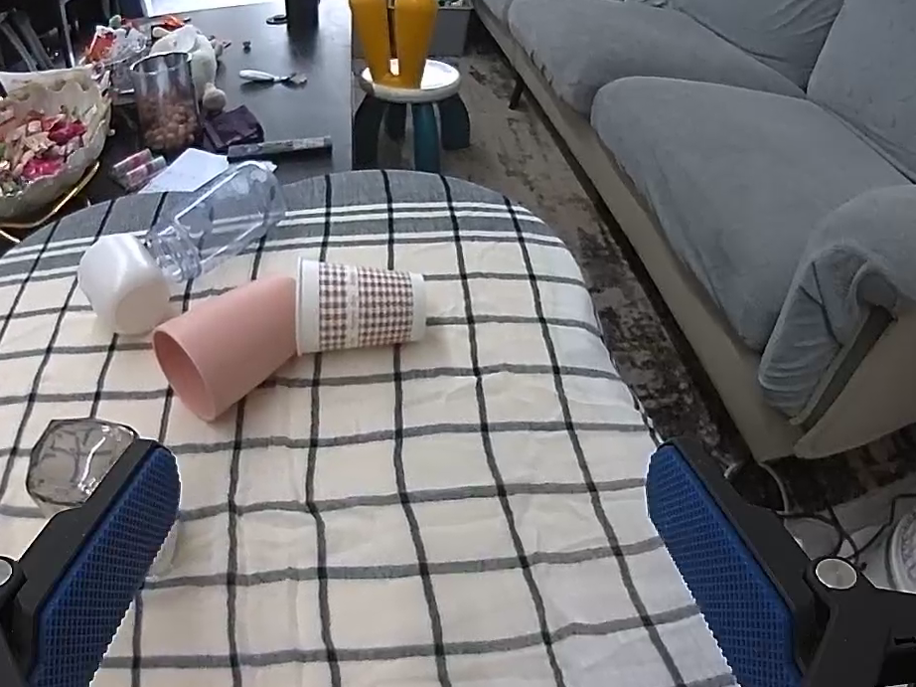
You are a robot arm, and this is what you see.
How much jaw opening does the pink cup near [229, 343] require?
The pink cup near [229, 343]: about 65 millimeters.
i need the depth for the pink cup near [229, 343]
383 millimeters.
